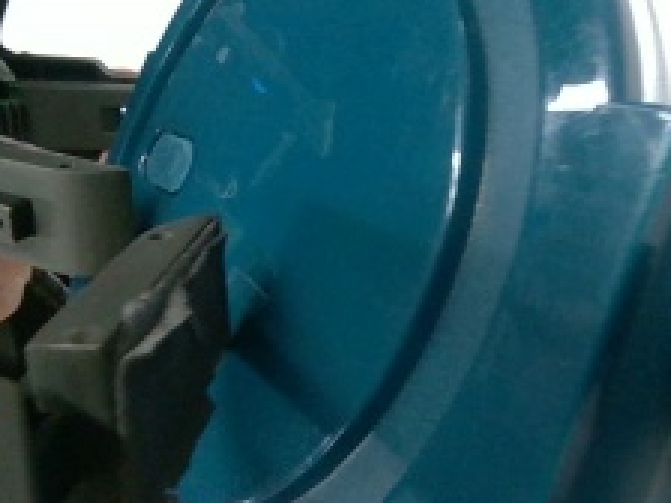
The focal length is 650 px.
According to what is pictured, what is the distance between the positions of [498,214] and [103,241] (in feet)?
0.313

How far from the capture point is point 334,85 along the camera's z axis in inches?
3.60

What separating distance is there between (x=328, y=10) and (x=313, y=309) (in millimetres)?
45

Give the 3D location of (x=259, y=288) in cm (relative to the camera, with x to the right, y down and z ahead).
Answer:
(-1.0, 0.5, 9.5)

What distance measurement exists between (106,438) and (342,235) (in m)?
0.034

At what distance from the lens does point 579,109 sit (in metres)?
0.059

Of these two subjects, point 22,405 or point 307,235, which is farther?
point 307,235

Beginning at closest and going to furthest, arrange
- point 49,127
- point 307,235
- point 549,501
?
point 549,501 → point 307,235 → point 49,127

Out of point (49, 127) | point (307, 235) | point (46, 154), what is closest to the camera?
point (307, 235)

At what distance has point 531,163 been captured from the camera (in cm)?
6.3

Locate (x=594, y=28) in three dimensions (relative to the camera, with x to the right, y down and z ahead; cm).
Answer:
(2.5, -2.2, 6.0)

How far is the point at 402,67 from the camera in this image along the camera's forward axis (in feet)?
0.264

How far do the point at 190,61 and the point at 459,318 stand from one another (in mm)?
101

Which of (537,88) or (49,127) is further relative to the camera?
(49,127)

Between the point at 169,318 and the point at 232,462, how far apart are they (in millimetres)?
27

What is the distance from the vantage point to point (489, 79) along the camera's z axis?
70 mm

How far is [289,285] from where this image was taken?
91 mm

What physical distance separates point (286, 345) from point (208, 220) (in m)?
0.020

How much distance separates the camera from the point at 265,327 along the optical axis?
92mm

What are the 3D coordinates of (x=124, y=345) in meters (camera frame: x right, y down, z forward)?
(-0.020, 0.009, 0.067)

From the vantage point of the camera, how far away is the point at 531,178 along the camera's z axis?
0.062 meters

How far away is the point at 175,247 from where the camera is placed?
84 mm

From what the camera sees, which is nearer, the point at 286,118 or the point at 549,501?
the point at 549,501
